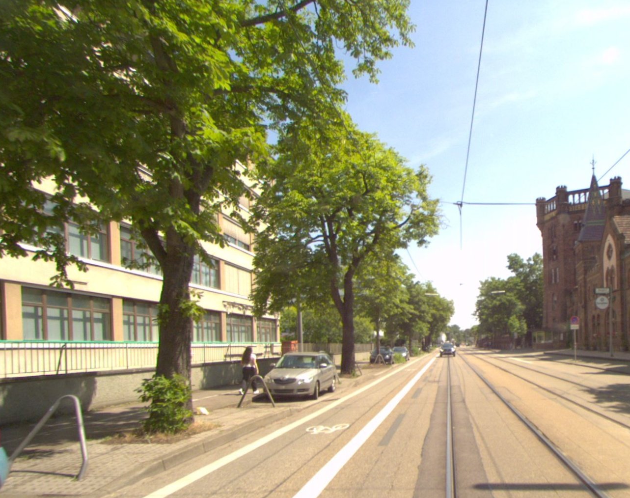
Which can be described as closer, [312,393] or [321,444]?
[321,444]

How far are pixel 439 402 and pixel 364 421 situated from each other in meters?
2.90

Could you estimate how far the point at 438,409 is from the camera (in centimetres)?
1040

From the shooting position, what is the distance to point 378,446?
6.98 m

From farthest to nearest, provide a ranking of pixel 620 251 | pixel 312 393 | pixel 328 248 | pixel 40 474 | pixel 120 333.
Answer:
pixel 620 251 → pixel 120 333 → pixel 328 248 → pixel 312 393 → pixel 40 474

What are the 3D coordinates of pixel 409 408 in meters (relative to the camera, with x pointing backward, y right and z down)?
(-10.90, 2.36, 4.01)

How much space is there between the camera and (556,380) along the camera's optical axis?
15.6 meters

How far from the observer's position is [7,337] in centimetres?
2226

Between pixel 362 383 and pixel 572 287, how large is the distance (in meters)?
50.1

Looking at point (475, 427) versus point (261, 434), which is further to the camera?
point (261, 434)

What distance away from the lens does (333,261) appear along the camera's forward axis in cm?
2153

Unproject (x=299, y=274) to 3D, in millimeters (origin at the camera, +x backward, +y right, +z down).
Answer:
(-22019, -518, 1177)

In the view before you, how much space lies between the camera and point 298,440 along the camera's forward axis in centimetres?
833

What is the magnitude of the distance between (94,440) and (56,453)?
0.92m

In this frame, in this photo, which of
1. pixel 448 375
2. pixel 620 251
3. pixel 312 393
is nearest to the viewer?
pixel 312 393

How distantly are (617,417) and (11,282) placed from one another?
2364 cm

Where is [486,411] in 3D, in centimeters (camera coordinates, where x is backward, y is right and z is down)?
(-956, 398, 372)

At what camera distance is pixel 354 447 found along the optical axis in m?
7.14

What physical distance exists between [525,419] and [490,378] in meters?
10.5

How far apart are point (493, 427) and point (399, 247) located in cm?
1619

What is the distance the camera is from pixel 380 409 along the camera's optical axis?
37.3 feet

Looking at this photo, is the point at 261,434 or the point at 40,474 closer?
the point at 40,474

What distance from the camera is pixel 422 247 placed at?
2467 cm
